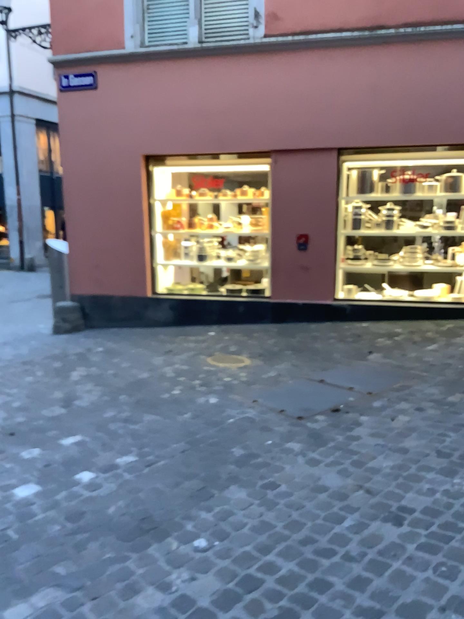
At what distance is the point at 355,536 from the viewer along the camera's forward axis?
6.59 feet

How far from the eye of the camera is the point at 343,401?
3654 millimetres

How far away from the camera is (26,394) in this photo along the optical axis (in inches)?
169

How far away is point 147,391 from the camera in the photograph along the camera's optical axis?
416 centimetres

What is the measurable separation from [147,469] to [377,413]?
1.53 m

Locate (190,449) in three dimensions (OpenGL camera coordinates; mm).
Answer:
(-232, -852, -2992)

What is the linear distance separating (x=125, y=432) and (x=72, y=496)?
80cm

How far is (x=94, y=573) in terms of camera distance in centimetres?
193

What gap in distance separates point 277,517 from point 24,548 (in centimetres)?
106

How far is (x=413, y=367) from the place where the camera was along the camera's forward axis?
4371mm

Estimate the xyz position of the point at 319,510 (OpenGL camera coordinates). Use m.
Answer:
(0.38, -0.90, -2.23)

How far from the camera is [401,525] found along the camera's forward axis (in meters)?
2.06

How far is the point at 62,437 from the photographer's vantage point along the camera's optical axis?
3.31m

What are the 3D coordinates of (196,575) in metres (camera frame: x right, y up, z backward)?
(-0.13, -0.99, -1.87)

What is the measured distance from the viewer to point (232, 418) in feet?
11.4

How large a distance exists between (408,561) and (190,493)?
1.04 m
